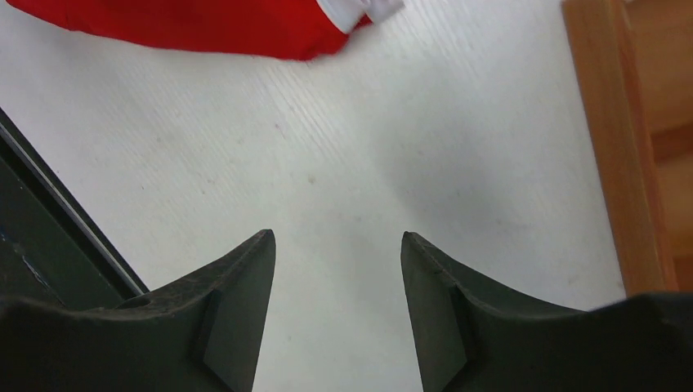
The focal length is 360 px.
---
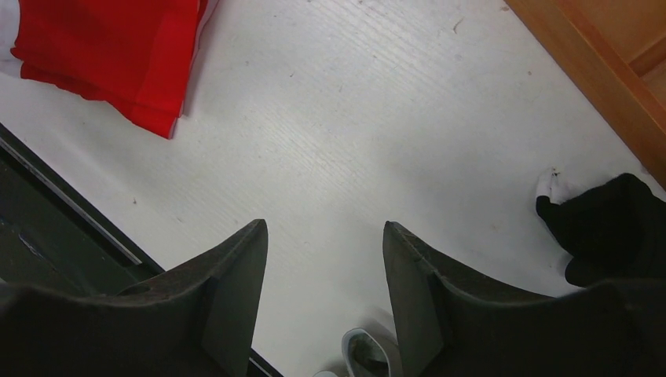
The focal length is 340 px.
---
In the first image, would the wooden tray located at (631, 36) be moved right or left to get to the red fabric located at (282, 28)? Left
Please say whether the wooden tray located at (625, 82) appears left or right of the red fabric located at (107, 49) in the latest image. Right
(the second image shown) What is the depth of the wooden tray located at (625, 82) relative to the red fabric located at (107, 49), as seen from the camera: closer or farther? Closer
